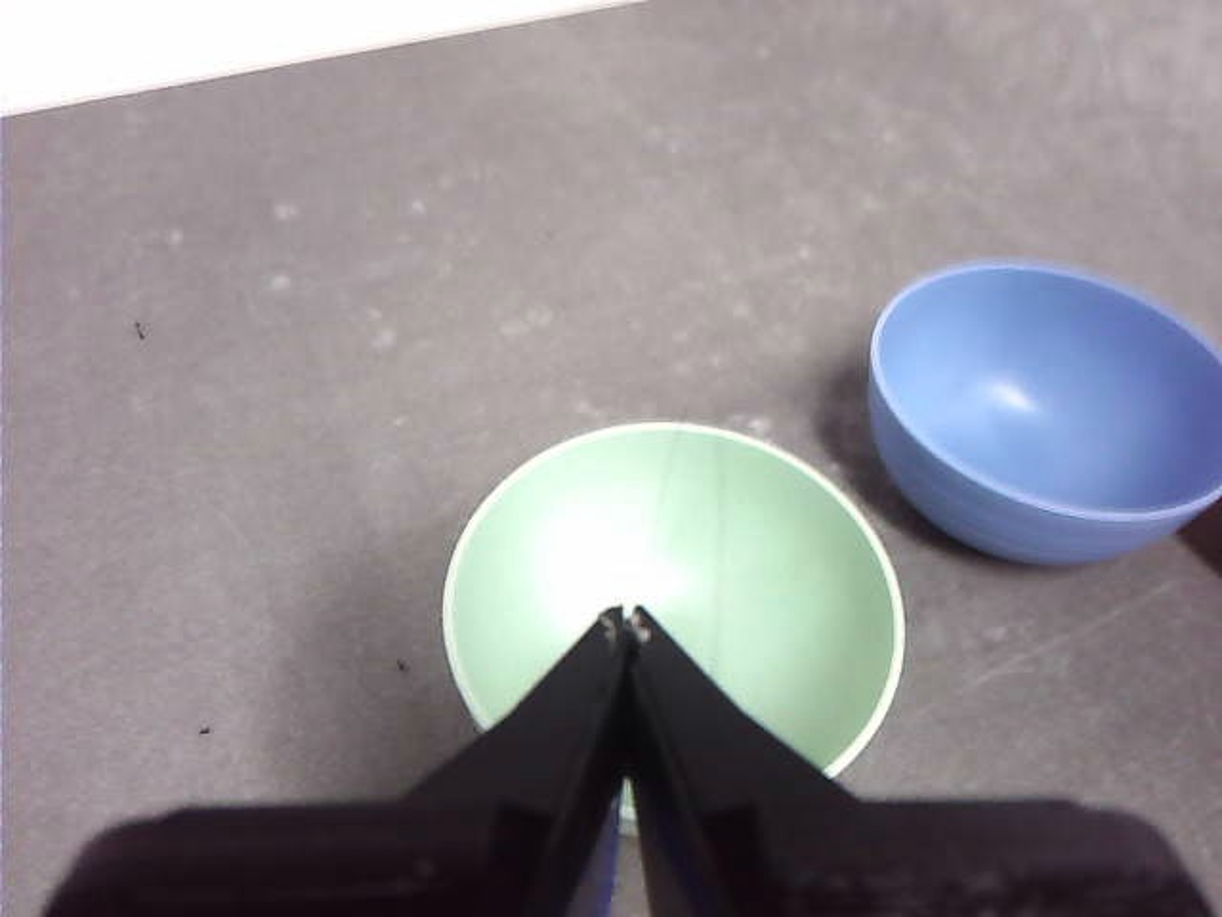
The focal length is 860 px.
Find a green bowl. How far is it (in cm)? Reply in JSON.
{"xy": [707, 526], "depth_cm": 35.4}
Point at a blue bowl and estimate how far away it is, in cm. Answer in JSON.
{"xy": [1045, 405], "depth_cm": 43.2}
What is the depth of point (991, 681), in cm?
34.8
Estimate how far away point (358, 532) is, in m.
0.389
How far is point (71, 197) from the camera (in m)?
0.554
